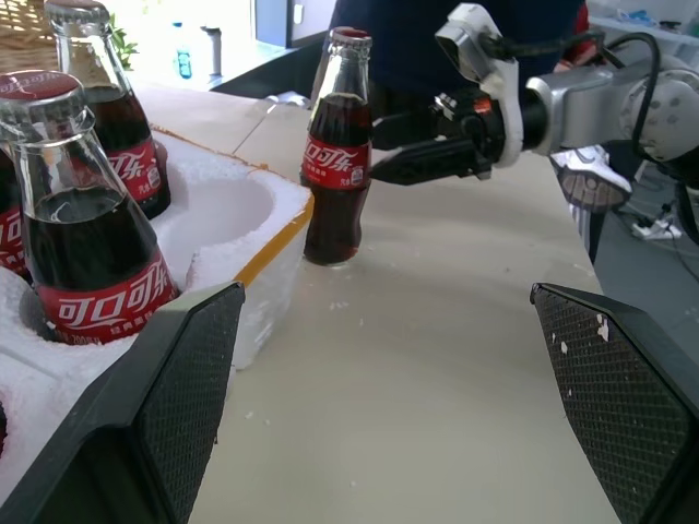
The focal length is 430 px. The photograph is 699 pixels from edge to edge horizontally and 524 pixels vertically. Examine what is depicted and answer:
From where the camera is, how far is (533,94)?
1.106 ft

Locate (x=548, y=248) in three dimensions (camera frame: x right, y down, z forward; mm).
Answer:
(202, -15, 435)

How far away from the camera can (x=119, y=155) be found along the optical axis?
246mm

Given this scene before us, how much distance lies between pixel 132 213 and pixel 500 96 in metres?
0.26

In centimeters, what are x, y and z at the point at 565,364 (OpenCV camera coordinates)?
(4.5, 2.1, 8.9)

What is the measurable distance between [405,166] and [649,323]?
0.26m

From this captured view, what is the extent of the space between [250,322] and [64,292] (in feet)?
0.34

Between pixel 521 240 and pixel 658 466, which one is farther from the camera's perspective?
pixel 521 240

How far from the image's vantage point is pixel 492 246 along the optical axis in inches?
16.69

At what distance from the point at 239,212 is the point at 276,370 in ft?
0.34

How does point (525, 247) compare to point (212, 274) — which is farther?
point (525, 247)

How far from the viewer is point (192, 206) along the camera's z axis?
10.71 inches

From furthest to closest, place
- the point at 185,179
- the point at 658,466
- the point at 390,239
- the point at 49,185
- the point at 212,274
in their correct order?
1. the point at 390,239
2. the point at 185,179
3. the point at 212,274
4. the point at 49,185
5. the point at 658,466

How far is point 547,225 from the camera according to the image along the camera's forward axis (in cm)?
47.0

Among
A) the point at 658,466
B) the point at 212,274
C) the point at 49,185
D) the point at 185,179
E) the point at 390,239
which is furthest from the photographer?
the point at 390,239

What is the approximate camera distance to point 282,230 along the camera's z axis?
0.24 metres

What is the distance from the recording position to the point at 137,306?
0.588ft

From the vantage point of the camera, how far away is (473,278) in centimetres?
38.1

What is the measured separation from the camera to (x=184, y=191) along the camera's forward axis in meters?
0.28

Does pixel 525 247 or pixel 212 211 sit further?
pixel 525 247

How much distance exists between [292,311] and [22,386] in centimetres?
18.6

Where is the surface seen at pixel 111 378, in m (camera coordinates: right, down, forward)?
(-0.035, 0.017, 0.063)

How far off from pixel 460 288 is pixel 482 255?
5.9 cm
